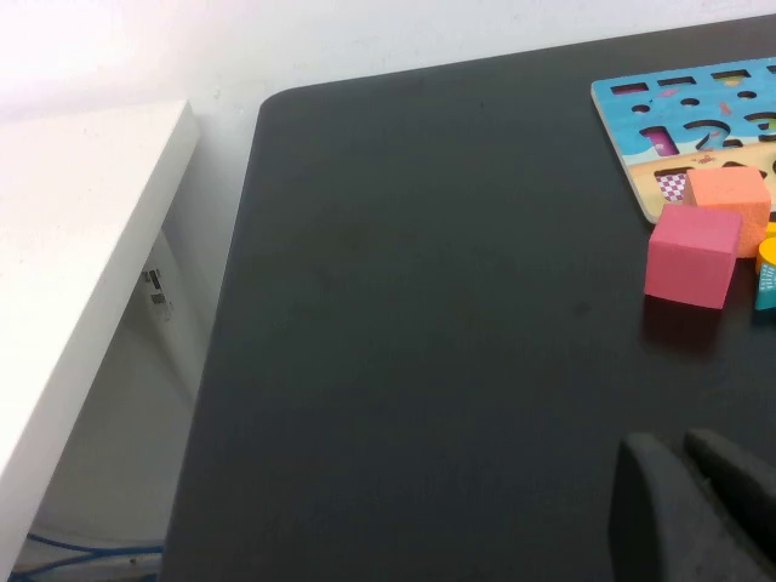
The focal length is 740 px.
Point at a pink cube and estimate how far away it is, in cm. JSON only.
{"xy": [696, 273], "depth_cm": 32.5}
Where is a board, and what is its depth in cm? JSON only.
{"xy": [672, 121], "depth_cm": 44.6}
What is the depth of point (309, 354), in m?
0.344
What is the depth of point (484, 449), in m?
0.290
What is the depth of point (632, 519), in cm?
10.4
